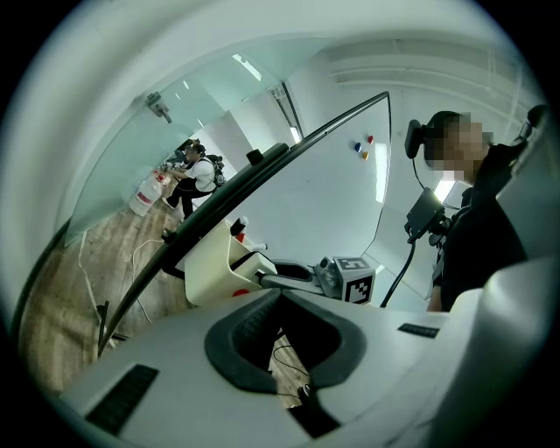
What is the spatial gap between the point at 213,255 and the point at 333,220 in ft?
1.30

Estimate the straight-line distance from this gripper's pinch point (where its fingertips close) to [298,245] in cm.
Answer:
28.8

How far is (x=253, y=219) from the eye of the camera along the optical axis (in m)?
0.26

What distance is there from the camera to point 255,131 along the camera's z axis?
280.4 cm

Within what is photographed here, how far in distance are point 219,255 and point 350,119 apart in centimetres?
42.6

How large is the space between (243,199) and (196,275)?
144 mm

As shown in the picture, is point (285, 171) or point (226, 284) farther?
point (285, 171)

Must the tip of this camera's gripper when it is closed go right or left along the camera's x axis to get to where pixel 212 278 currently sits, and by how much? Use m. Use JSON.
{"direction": "left", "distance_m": 0.095}

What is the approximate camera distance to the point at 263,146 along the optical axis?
10.154 ft

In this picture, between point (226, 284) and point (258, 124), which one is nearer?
point (226, 284)

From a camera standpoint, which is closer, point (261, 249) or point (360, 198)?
point (261, 249)

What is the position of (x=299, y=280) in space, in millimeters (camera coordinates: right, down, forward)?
(32, 94, 205)

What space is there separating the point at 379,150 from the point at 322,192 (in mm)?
368

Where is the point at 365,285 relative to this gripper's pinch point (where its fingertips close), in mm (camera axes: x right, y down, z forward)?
(126, 45, 66)

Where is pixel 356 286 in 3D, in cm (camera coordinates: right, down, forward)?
(11.7, 9.7, 17.4)

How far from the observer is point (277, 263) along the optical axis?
24.7cm

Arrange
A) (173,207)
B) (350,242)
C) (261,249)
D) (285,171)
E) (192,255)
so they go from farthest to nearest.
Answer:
(173,207)
(350,242)
(261,249)
(285,171)
(192,255)

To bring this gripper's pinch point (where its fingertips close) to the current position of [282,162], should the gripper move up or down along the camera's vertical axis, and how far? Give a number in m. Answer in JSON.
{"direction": "up", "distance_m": 0.165}

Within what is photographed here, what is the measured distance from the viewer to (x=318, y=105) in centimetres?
135.3

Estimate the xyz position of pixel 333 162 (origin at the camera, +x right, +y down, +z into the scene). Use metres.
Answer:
(0.138, -0.157, 0.309)

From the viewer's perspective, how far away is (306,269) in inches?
9.75

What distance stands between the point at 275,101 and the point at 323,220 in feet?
12.38

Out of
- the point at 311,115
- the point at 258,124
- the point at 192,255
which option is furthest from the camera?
the point at 258,124

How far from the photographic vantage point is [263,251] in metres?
0.32

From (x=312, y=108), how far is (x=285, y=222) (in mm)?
1898

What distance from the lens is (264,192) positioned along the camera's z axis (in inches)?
9.76

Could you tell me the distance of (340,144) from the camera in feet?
0.96
